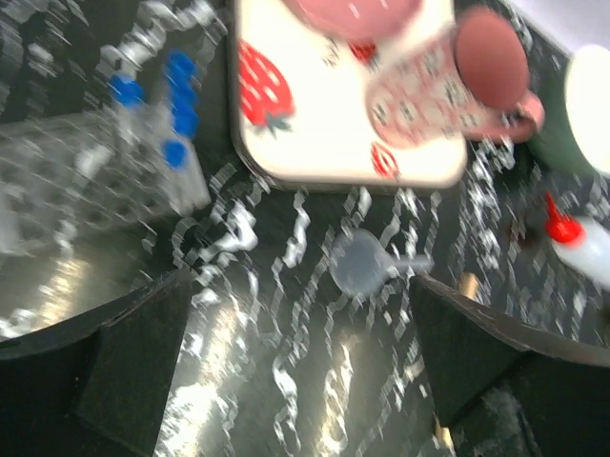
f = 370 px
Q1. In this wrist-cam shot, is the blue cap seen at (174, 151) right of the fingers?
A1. no

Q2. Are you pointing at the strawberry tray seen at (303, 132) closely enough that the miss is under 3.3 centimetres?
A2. no

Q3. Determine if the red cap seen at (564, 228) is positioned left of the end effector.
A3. no

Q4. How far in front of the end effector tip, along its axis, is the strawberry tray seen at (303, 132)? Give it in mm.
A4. Something like 215 millimetres.

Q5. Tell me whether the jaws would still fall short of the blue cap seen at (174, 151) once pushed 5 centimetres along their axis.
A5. yes

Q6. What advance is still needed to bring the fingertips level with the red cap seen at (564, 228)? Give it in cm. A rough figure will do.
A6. Around 21 centimetres to go.

